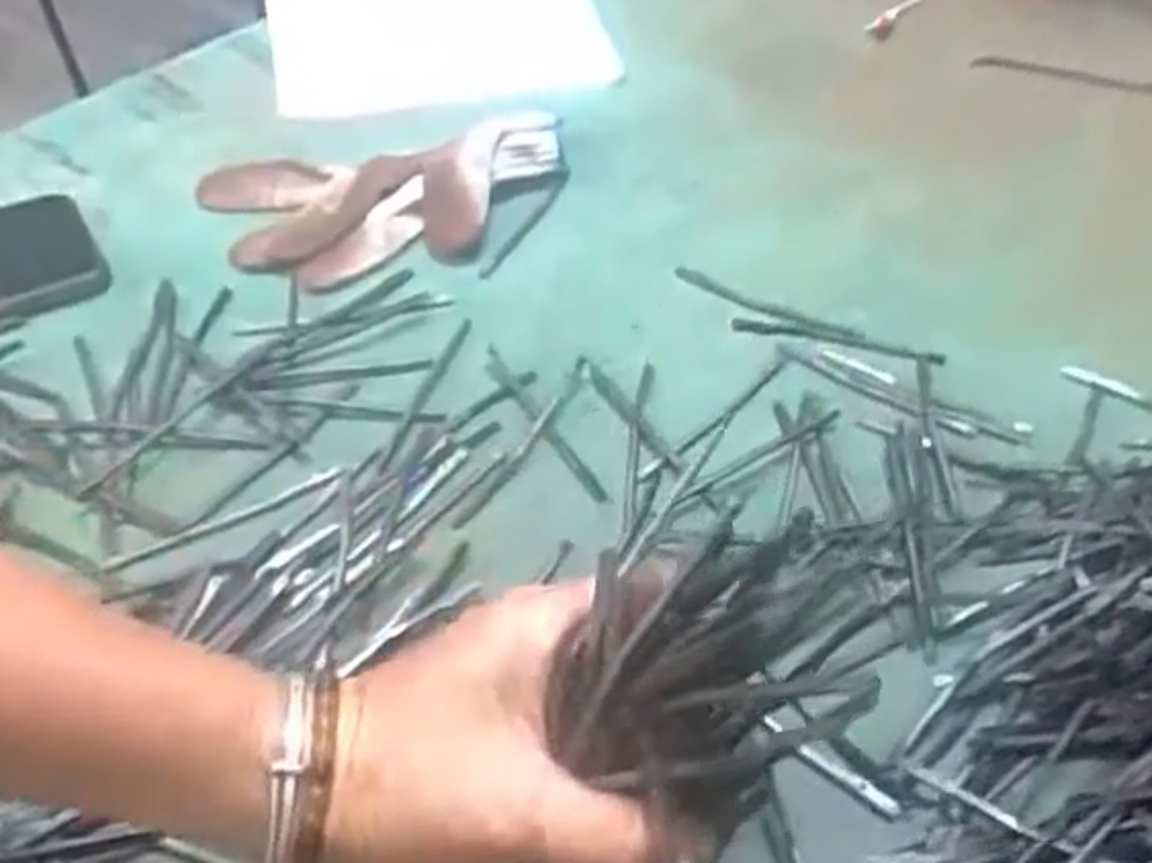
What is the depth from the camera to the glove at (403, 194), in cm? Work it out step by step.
Edges: (202, 208), (562, 144)
True span across the line of sight ≈ 17.9 cm
Span in the image = √((562 - 202)² + (208 - 144)²) = 366 px
Focal length ≈ 1170 px
Distance = focal length × true span / span in the image = 1170 × 17.9 / 366 = 57.2 cm
